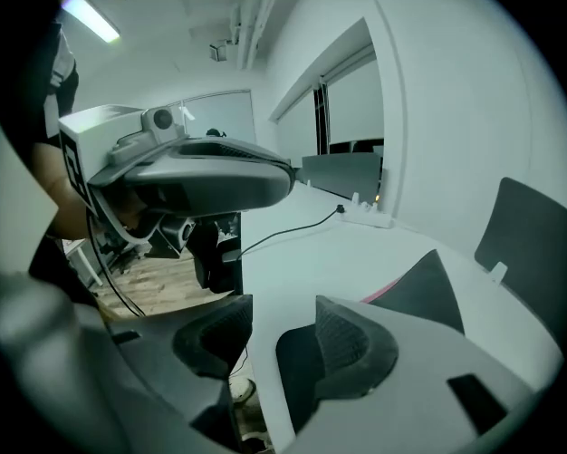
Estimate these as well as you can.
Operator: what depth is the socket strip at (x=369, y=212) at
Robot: 48 centimetres
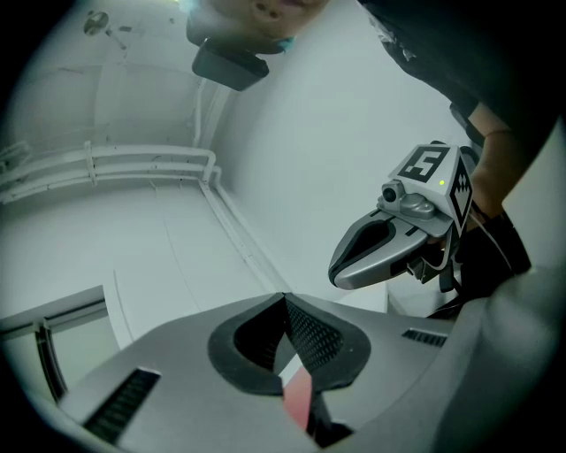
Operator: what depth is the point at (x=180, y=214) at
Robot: 114 centimetres
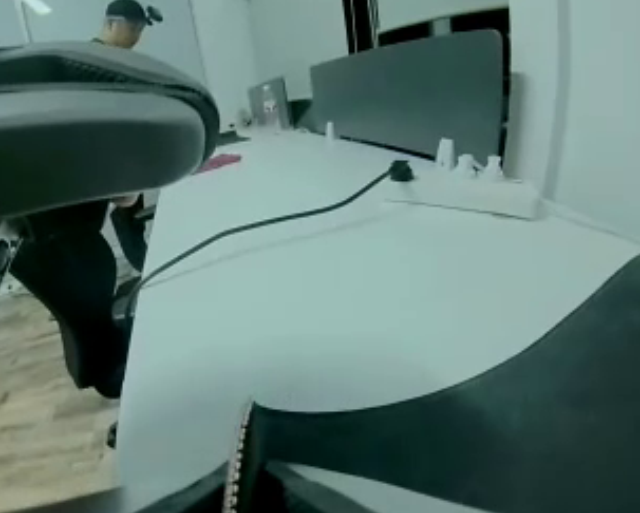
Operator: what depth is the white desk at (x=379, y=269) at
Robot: 32 centimetres
